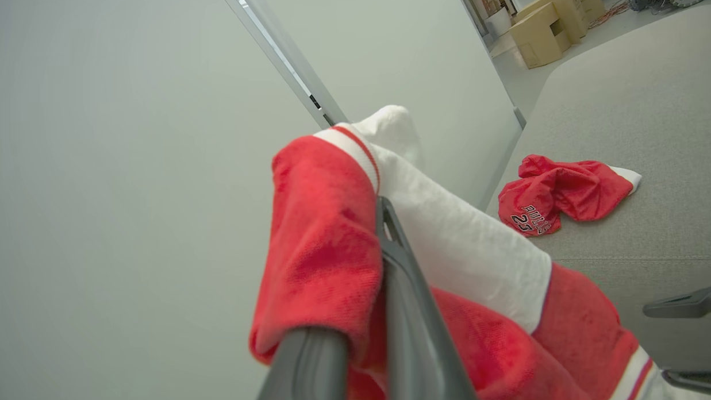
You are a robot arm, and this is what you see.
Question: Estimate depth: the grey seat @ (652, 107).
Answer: Around 54.2 centimetres.

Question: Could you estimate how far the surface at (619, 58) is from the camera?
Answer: Around 79.2 centimetres.

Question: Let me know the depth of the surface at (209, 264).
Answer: Around 55.0 centimetres.

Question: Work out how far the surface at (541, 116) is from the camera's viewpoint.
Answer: Around 83.8 centimetres.

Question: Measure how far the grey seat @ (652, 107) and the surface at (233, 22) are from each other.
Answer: Around 91.4 centimetres.

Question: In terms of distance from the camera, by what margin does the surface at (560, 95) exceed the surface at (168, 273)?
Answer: Around 35.4 centimetres.

